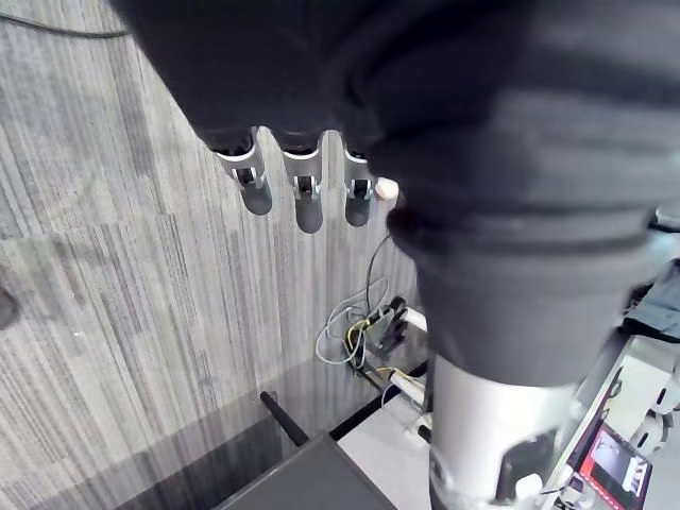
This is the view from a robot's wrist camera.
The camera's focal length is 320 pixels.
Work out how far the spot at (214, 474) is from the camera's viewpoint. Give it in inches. 41.0
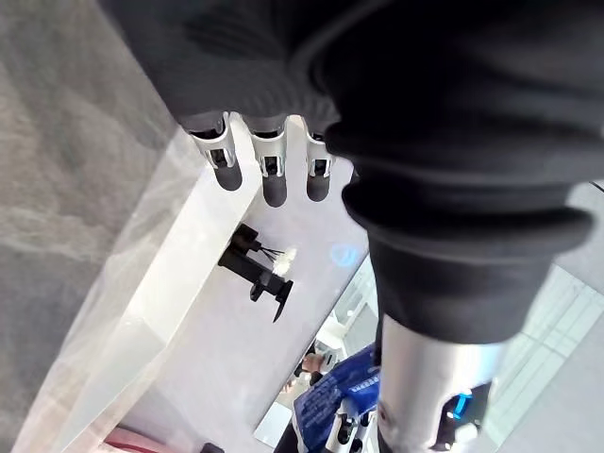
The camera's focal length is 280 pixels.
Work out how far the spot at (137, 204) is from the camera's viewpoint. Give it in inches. 6.7
